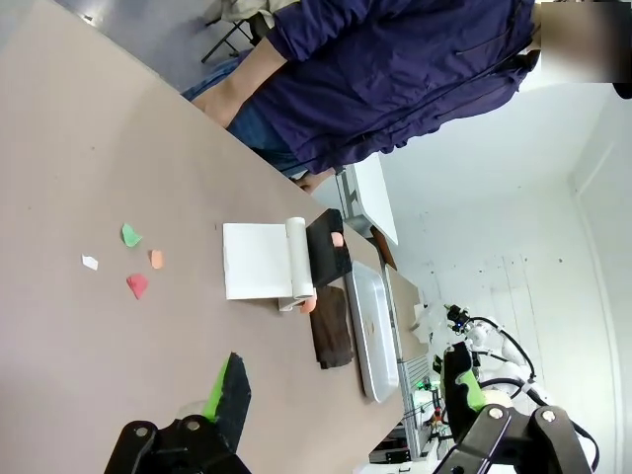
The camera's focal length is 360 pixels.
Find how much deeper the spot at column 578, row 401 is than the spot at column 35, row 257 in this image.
About 2.40 m

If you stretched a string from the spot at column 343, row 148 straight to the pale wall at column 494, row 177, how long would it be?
About 2.93 m

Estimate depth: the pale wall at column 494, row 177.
About 3.14 m

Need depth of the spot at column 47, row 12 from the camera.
About 0.23 m

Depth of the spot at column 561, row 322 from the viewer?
About 2.90 m

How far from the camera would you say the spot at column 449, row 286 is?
About 3.62 m

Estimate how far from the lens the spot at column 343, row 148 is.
About 0.76 m

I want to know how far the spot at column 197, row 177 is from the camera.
About 0.43 m

